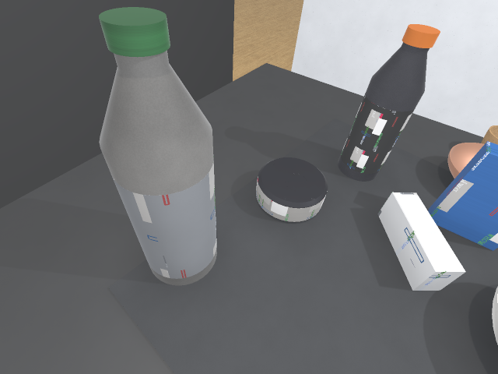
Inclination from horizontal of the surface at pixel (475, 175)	90 degrees
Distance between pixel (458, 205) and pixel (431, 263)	4 inches
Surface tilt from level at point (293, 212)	90 degrees
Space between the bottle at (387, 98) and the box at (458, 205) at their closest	3 inches
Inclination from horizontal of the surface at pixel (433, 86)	90 degrees
